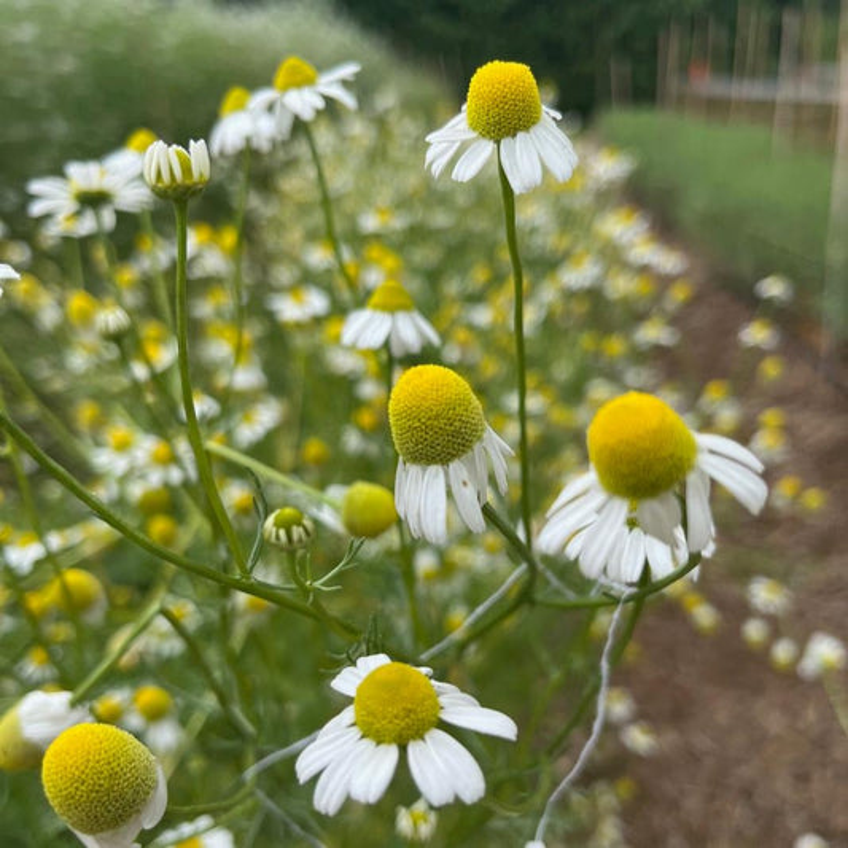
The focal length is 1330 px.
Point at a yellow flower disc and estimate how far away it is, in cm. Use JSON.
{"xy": [97, 777], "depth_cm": 11.1}
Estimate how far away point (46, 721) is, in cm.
13.3
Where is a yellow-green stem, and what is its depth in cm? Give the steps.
Pixel: (517, 349)
Endpoints: (498, 151), (530, 581)
Span in the image = sqrt((530 - 498)^2 + (581 - 151)^2) = 431 px
Physical span ≈ 4.2 cm
Depth = focal length * physical span / span in the image = 1330 * 4.2 / 431 = 13.0 cm
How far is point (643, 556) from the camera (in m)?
0.12
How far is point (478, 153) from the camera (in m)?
0.13
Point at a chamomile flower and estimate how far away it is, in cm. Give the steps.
Pixel: (646, 484)
Endpoints: (540, 535), (739, 444)
Span in the image = sqrt((739 - 540)^2 + (535 - 444)^2) = 219 px
Physical span ≈ 1.9 cm
Depth = focal length * physical span / span in the image = 1330 * 1.9 / 219 = 11.5 cm
